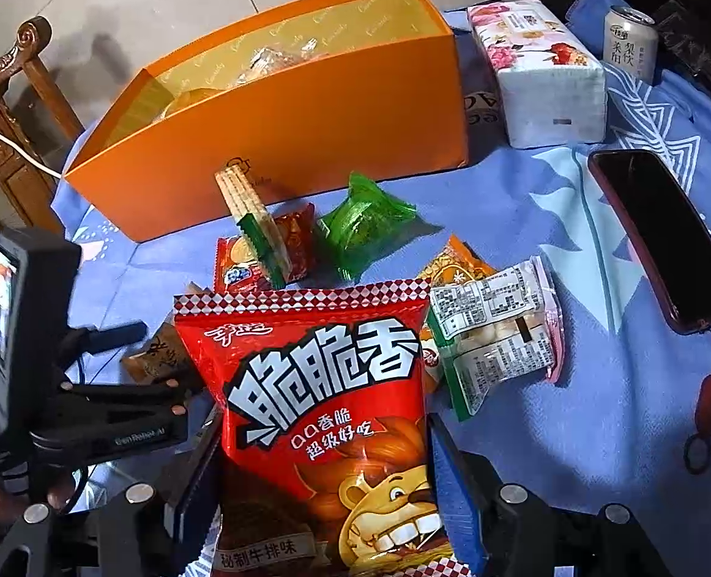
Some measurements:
In this picture, how far from the camera is point (84, 164)?
A. 46.7 centimetres
B. 24.7 centimetres
C. 13.1 centimetres
D. 6.9 centimetres
Answer: B. 24.7 centimetres
Distance of point (335, 575) relative to point (197, 105)?
A. 17.1 centimetres
B. 42.2 centimetres
C. 26.9 centimetres
D. 10.9 centimetres
Answer: C. 26.9 centimetres
distance from camera to point (375, 18)?
A. 34.2 centimetres
B. 54.8 centimetres
Answer: A. 34.2 centimetres
Quick one: point (617, 365) or point (335, 575), which is farther out from the camera?
A. point (335, 575)
B. point (617, 365)
Answer: B. point (617, 365)
Camera-to-point (197, 105) range?
A. 22.1 centimetres
B. 46.5 centimetres
Answer: A. 22.1 centimetres
i need the depth for point (135, 39)
A. 46.1 centimetres
B. 23.3 centimetres
Answer: A. 46.1 centimetres
how far between point (84, 164) and point (375, 18)
A. 132.4 centimetres
B. 66.3 centimetres
C. 33.2 centimetres
D. 16.6 centimetres
Answer: C. 33.2 centimetres
Can you measure point (355, 108) to point (135, 39)?
A. 106.7 centimetres
B. 53.6 centimetres
C. 13.5 centimetres
D. 26.9 centimetres
Answer: B. 53.6 centimetres
